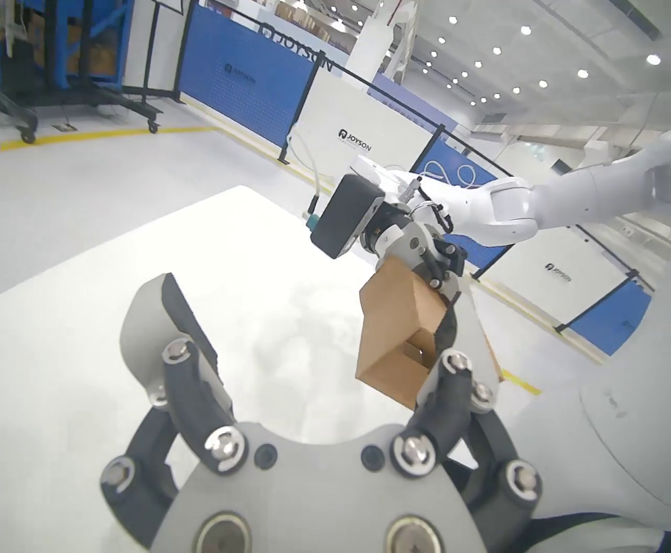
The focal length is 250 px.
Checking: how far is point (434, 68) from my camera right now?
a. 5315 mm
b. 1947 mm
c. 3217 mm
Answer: a.
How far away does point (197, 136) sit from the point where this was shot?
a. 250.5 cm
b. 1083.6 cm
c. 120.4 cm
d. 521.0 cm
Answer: a.
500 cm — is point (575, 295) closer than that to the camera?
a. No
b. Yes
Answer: b.
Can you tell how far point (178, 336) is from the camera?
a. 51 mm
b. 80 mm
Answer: b.
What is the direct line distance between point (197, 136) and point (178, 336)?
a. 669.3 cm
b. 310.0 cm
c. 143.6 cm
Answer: b.
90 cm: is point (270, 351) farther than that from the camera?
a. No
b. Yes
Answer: a.
